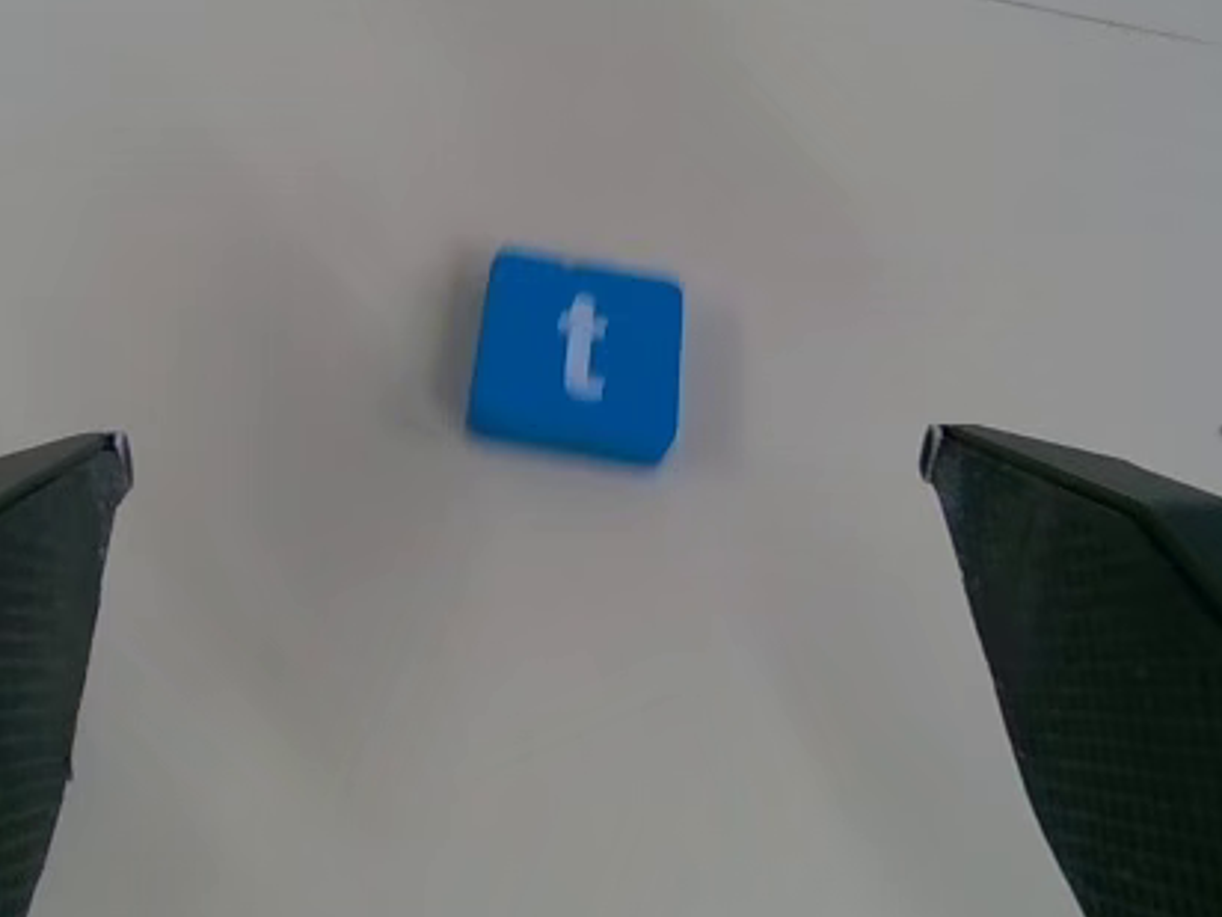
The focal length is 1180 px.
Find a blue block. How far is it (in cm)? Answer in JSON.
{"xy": [579, 345], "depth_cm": 19.5}
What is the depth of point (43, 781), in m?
0.083
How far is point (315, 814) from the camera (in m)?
0.164
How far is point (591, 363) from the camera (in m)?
0.194
